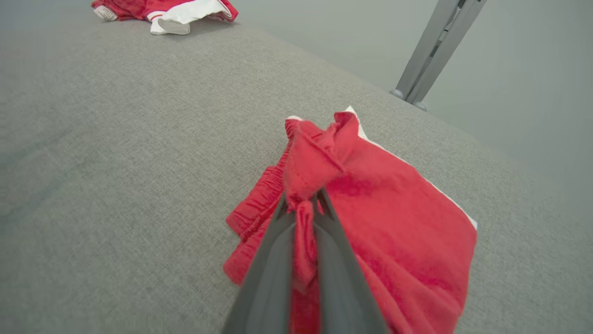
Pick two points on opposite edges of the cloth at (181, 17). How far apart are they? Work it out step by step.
Real span ≈ 21.1 cm
Edges: (100, 17), (236, 17)
Span in pixels = 236 − 100 = 136 px
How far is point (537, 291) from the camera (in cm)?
16.5
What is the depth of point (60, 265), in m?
0.14
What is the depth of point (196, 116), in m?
0.23
